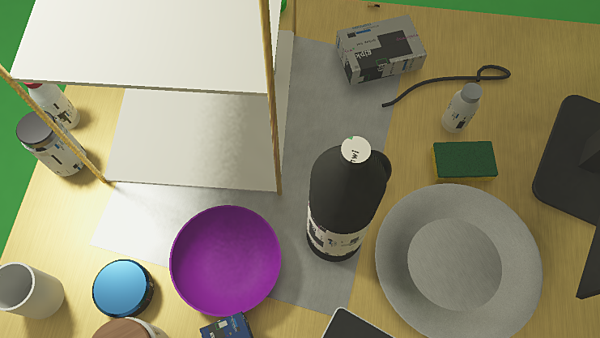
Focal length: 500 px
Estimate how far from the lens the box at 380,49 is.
879 millimeters
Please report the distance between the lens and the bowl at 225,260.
769 millimeters
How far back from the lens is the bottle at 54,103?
792 millimeters
